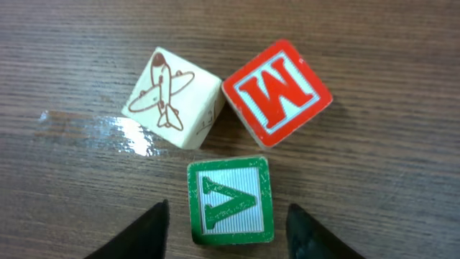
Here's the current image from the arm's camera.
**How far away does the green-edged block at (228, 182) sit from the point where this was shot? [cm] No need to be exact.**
About 8cm.

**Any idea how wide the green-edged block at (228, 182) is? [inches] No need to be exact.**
Just about 1in.

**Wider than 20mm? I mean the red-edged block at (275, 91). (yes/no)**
Yes

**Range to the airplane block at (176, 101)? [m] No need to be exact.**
0.09m or so.

